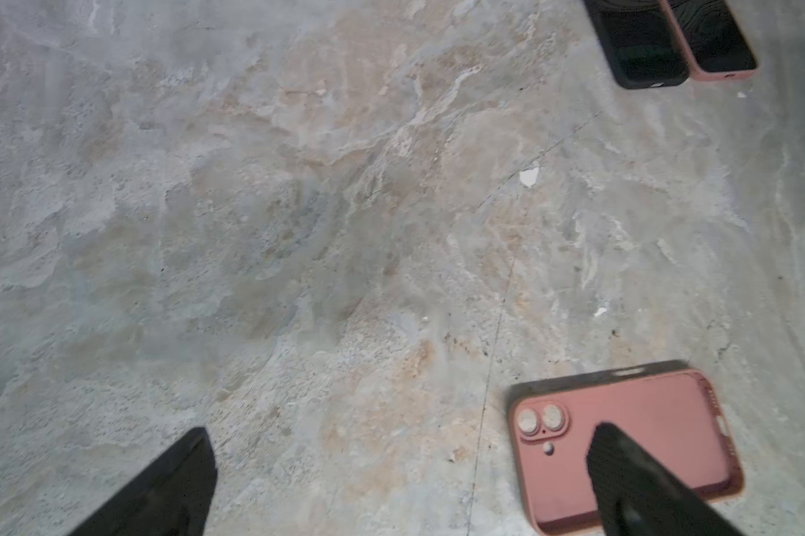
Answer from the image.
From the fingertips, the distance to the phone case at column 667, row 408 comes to 0.268 m.
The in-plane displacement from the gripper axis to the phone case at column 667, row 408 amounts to 0.190 m right and 0.143 m down.
